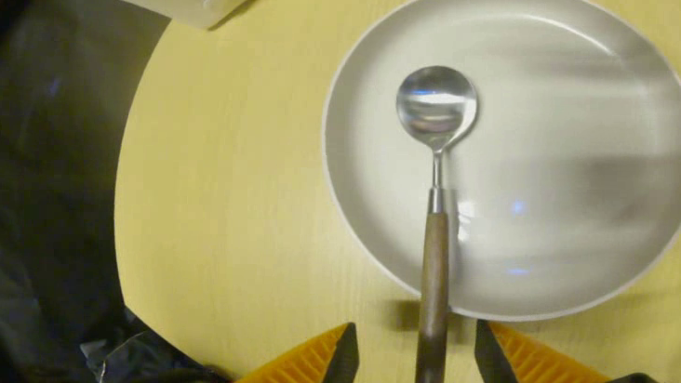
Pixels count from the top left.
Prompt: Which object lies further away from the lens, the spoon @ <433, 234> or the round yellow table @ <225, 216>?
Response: round yellow table

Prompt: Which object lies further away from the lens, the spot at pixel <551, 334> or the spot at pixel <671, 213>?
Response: spot at pixel <551, 334>

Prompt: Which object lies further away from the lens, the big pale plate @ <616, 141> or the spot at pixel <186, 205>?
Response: spot at pixel <186, 205>

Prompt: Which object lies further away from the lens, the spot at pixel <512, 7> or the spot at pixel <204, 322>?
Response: spot at pixel <204, 322>

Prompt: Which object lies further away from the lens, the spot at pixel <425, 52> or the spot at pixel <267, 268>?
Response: spot at pixel <267, 268>

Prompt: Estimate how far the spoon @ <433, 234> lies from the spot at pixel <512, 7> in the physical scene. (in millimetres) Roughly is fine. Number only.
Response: 168

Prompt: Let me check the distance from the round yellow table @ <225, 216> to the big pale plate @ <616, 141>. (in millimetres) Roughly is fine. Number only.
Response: 280

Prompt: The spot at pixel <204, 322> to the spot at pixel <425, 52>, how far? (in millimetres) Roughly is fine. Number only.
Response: 323

